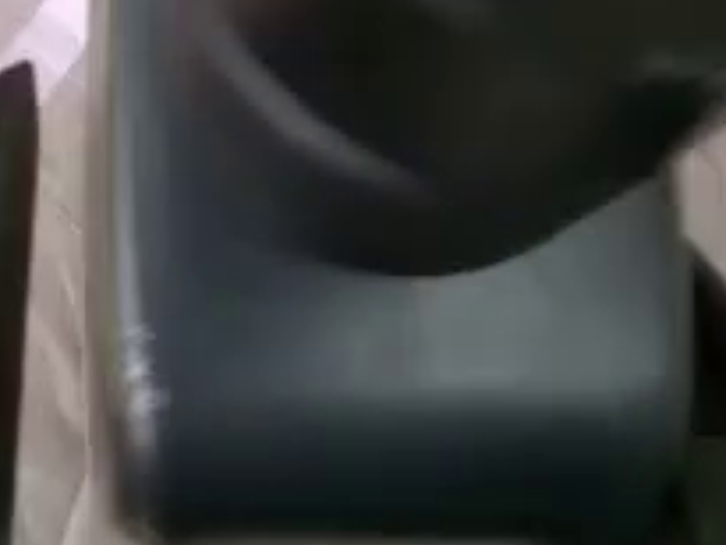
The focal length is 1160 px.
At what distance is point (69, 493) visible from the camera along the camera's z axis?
0.516 feet

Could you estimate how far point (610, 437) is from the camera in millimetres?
77

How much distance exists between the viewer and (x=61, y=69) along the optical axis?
6.33 inches

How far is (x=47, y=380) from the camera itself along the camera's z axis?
0.521 feet

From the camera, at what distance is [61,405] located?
0.522 feet

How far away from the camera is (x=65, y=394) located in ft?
0.52

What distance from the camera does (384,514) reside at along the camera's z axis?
76 mm

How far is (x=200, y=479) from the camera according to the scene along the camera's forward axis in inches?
2.81

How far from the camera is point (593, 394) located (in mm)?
77
